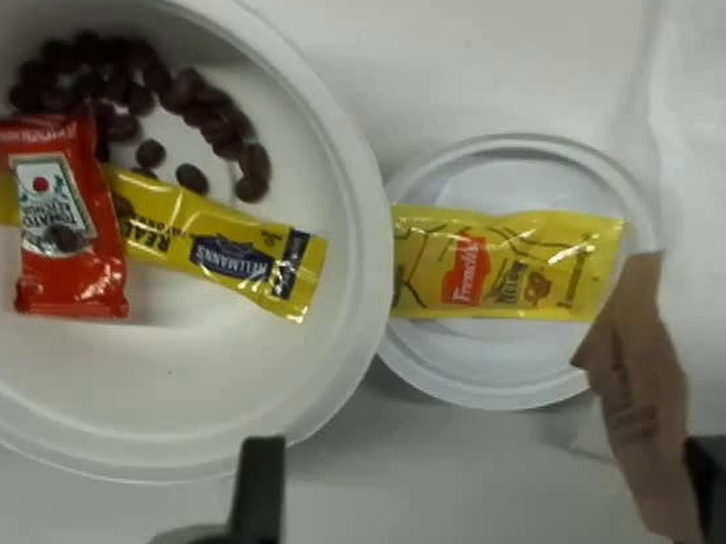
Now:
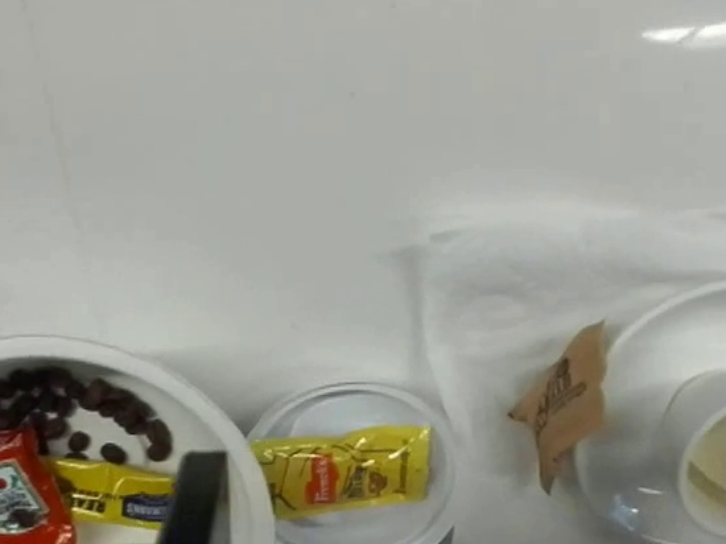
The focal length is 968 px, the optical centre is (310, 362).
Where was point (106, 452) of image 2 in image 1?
[183, 175]
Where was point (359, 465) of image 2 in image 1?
[518, 260]
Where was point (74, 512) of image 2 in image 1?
[129, 246]
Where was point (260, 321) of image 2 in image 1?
[426, 27]
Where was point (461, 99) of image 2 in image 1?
out of view
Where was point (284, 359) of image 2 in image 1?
[445, 90]
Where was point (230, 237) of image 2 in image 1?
out of view
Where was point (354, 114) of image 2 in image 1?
out of view
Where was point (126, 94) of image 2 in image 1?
out of view
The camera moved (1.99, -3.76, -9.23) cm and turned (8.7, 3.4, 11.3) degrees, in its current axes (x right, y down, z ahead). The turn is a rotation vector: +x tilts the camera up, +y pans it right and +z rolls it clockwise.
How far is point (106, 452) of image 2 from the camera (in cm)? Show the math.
Match in image 1: (183, 175)
Lens distortion: small
Corrected for the turn = (183, 175) rotated by (-8.7, -3.4, -11.3) degrees = (107, 356)
Shift in y = 356 - 452 = -96 px
Pixels from centre = 356 - 362 = -6 px
Depth = (focal length · move down - pixels from centre · move ahead) / shift = (968 · (-3.76) - (-6) · (-9.23)) / (-96) = (-3639.68 - 55.38) / (-96) = -3695.06 / (-96) = 38.5 cm
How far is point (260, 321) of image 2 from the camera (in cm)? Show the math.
Match in image 1: (426, 27)
Lens distortion: small
Corrected for the turn = (426, 27) rotated by (-8.7, -3.4, -11.3) degrees = (314, 175)
Shift in y = 175 - 321 = -146 px
Pixels from centre = 175 - 362 = -187 px
Depth = (focal length · move down - pixels from centre · move ahead) / shift = (968 · (-3.76) - (-187) · (-9.23)) / (-146) = (-3639.68 - 1726.01) / (-146) = -5365.69 / (-146) = 36.8 cm
